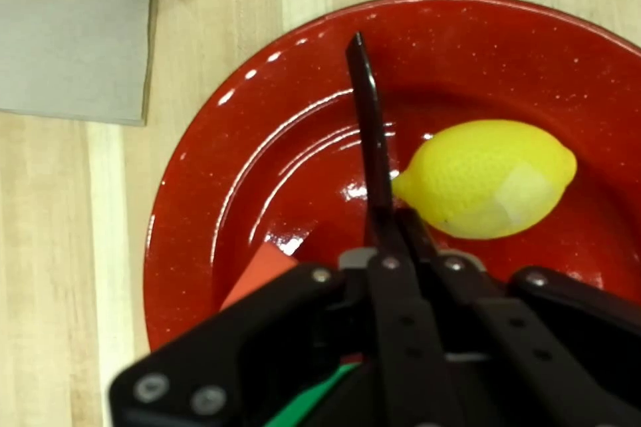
Query: In a left-to-right scan of the image, is the red plate located at <481, 56> met before or after the midpoint?
Result: After
Query: If this photo were flipped top-to-bottom, on which side would the lemon appear, left or right?
Result: Right
